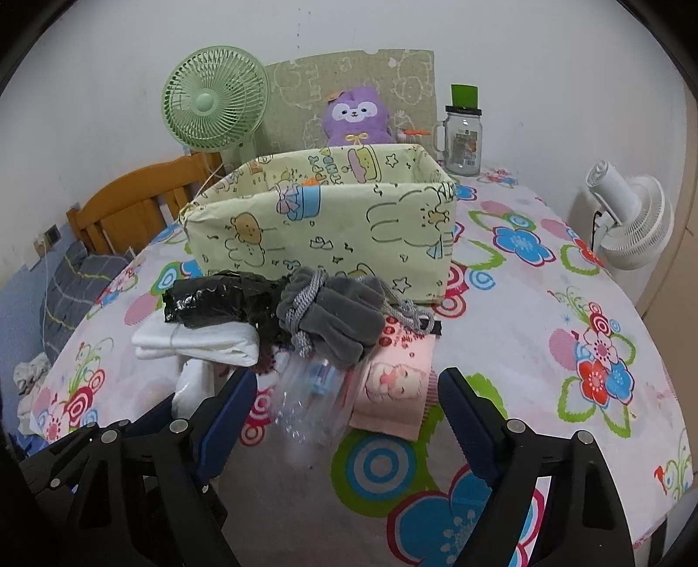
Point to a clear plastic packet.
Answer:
(314, 393)

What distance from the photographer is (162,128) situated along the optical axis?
0.525m

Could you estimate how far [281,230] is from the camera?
0.546 ft

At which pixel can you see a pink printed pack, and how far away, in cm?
(397, 393), 14.7 cm

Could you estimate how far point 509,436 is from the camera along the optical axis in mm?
63

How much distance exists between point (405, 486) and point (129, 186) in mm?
1030

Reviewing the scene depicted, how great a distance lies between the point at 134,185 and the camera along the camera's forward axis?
24.32 inches

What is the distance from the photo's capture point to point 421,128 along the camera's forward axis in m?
0.520

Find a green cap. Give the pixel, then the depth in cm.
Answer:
[465,95], 34.9 cm

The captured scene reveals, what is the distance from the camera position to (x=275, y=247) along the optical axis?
0.176 m

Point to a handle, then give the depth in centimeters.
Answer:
(440, 137), 46.7 centimeters

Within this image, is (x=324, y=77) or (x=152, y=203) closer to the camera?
(x=324, y=77)

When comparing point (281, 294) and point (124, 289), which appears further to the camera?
point (124, 289)

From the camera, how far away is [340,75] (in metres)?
0.452

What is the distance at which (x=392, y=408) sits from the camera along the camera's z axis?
0.141m

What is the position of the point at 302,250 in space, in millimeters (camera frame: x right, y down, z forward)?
(-30, -32, 177)

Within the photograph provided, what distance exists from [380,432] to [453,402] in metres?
0.055

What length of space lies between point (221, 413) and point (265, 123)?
0.683 metres

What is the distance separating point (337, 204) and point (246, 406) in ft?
0.390

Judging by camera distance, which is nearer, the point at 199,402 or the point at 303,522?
the point at 303,522

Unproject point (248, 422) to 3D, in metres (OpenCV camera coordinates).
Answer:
(-0.062, 0.078, 0.148)
